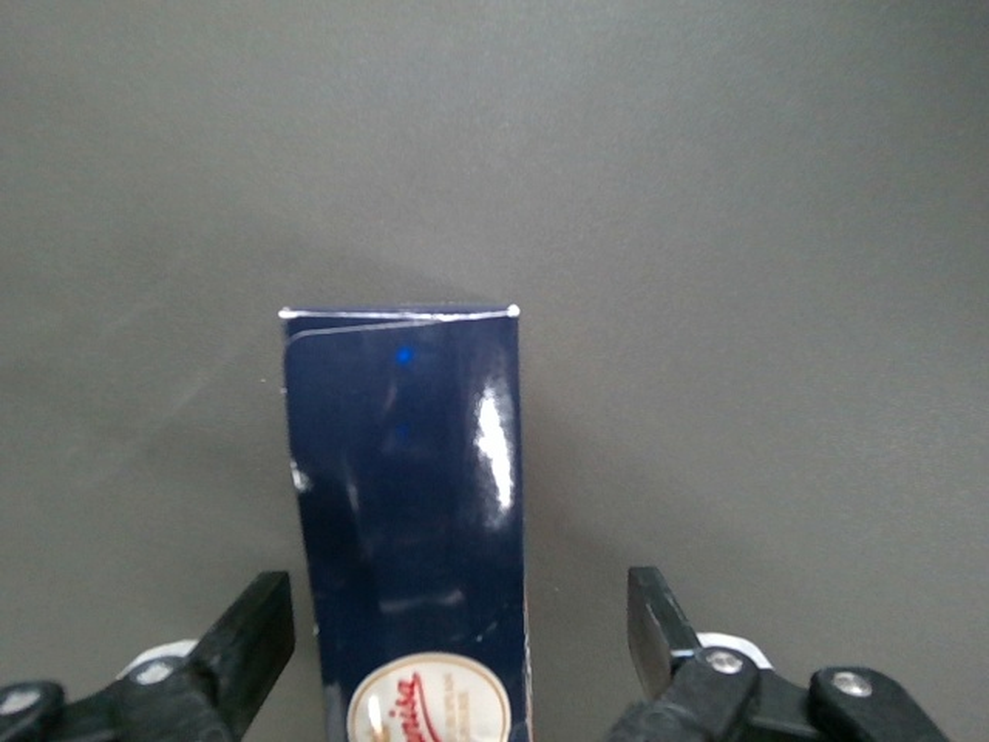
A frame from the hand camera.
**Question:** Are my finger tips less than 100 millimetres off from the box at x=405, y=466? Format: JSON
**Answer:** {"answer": true}

